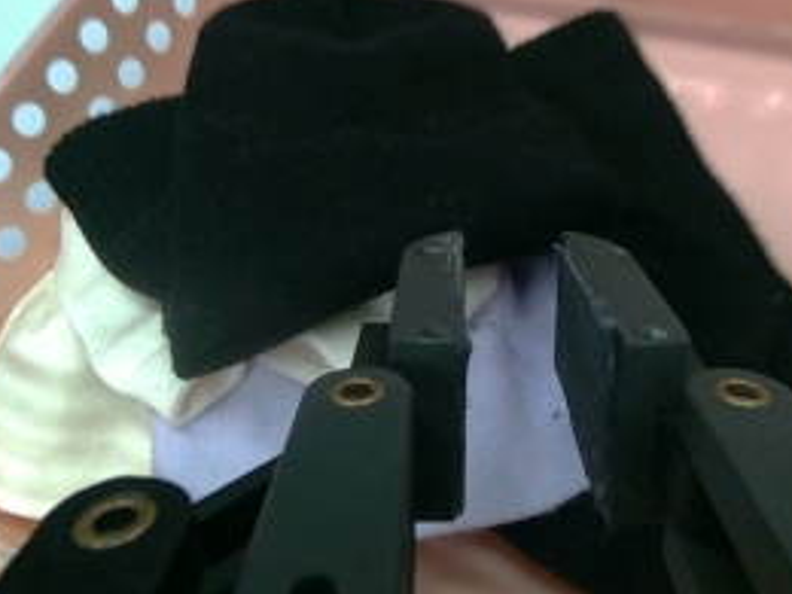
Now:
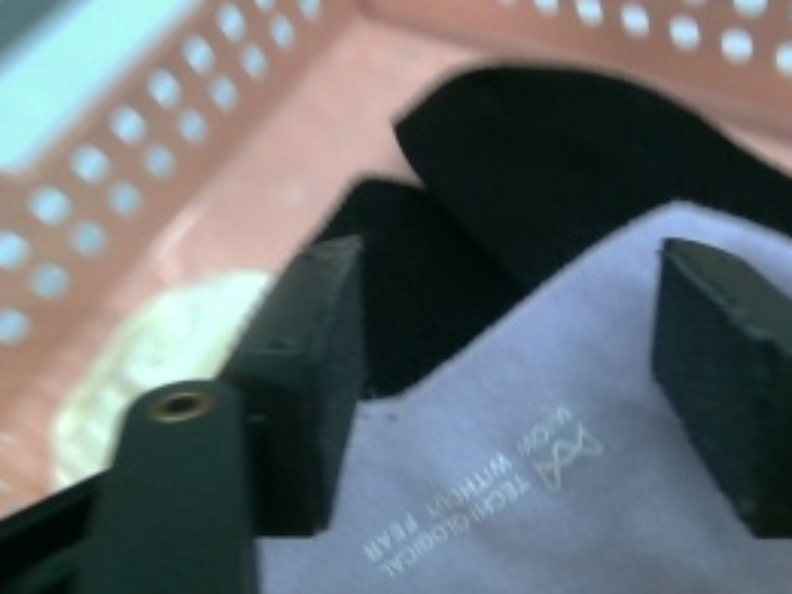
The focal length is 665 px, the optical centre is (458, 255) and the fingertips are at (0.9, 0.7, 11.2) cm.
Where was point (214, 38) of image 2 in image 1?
[109, 17]
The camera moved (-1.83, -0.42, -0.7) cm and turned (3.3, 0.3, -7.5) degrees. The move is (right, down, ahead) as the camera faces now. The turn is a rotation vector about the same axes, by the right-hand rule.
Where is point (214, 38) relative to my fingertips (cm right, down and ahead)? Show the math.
Match in image 1: (109, 17)
Lens distortion: small
Corrected for the turn = (109, 17) rotated by (-3.3, -0.3, 7.5) degrees = (143, 16)
Disparity in x = 143 - 214 = -71 px
Pixels from centre = 143 - 458 = -315 px
Depth = (focal length * move right - pixels from centre * move ahead) / disparity = (665 * (-1.83) - (-315) * (-0.7)) / (-71) = (-1216.95 - 220.5) / (-71) = -1437.45 / (-71) = 20.2 cm
Right of the camera = (x - centre x) * depth / focal length = (214 - 458) * 20.2 / 665 = -7.4 cm
Down from the camera = (y - centre y) * depth / focal length = (38 - 255) * 20.2 / 665 = -6.6 cm
Offset = (right, down, depth) - fingertips = (-7.4, -6.6, 20.2) - (0.9, 0.7, 11.2) = (-8.3, -7.3, 9.0) cm
Between the fingers? no
